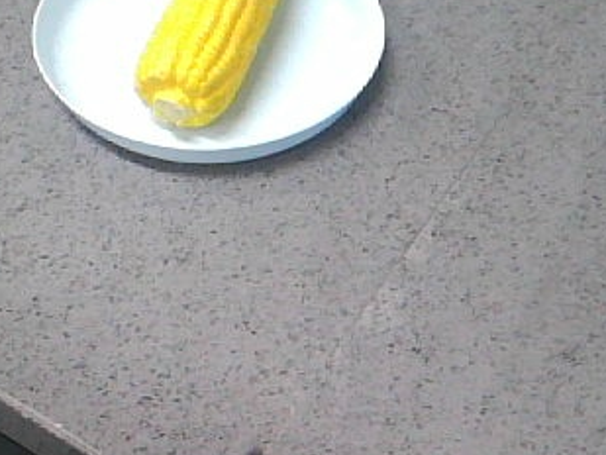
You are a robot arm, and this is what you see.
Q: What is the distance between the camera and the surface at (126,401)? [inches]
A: Approximately 15.3 inches.
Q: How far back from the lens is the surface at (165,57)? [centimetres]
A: Approximately 46.0 centimetres.
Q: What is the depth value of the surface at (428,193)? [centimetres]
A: Approximately 47.1 centimetres.
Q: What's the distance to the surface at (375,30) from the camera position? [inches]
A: Approximately 20.3 inches.
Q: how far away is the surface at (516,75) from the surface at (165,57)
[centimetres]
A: Approximately 19.0 centimetres.
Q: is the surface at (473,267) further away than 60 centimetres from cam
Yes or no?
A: No.
